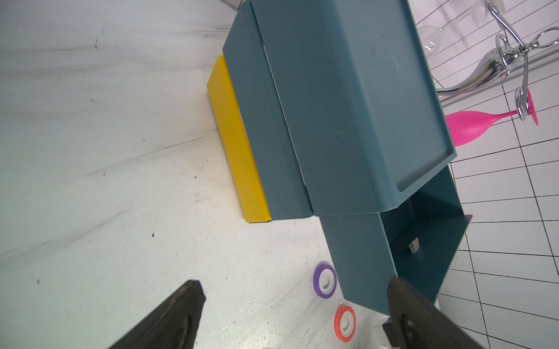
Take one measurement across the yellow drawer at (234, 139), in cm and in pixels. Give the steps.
True size ~ 19.7 cm
Edges: (214, 67), (259, 222)
Apparent size = sqrt((259 - 214)**2 + (222 - 67)**2) = 161 px
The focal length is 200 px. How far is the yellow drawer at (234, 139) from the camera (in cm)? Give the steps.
Distance = focal length * true size / apparent size = 200 * 19.7 / 161 = 24.5 cm
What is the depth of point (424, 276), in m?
0.172
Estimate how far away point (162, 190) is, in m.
0.240
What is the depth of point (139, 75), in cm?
24.9
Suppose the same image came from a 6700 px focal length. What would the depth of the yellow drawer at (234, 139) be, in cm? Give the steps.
Distance = focal length * true size / apparent size = 6700 * 19.7 / 161 = 819.8 cm
